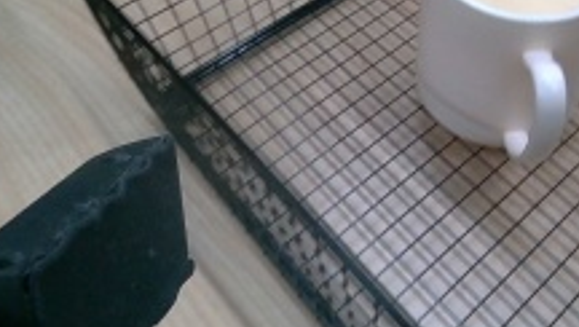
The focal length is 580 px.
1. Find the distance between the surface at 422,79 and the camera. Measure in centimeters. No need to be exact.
Close to 27 cm.
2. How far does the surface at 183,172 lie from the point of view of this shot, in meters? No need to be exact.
About 0.30 m.
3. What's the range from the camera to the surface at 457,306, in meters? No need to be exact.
The camera is 0.24 m from the surface at 457,306.
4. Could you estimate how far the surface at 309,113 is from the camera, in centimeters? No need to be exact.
The camera is 31 cm from the surface at 309,113.
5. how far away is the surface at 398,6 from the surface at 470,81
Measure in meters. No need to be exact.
It's about 0.12 m.
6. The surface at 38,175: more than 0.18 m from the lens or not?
yes
